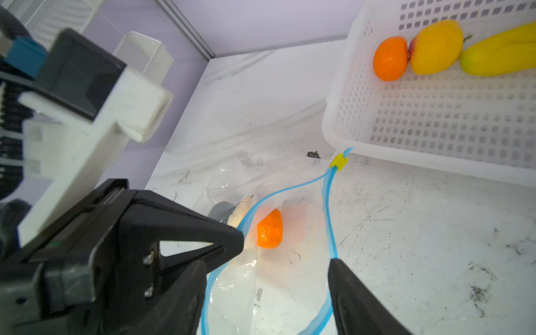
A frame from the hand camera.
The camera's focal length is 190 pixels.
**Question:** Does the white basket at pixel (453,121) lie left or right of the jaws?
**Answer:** My answer: right.

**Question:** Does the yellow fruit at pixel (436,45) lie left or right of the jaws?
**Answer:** My answer: right.

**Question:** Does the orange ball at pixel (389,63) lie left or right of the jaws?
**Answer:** My answer: right.

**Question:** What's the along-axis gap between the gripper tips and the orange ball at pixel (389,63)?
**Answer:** That'd be 0.263 meters.

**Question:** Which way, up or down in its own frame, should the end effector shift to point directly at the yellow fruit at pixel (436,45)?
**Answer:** You'd move up.

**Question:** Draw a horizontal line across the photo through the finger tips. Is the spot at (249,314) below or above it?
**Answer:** The spot at (249,314) appears below the finger tips in the photo.

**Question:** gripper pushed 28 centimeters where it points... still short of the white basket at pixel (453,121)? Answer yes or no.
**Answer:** No.

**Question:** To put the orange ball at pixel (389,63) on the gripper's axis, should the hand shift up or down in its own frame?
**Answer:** Go up.

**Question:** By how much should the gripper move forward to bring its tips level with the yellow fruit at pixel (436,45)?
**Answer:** Approx. 0.236 meters.

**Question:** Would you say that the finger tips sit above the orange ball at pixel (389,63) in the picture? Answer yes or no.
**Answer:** No.

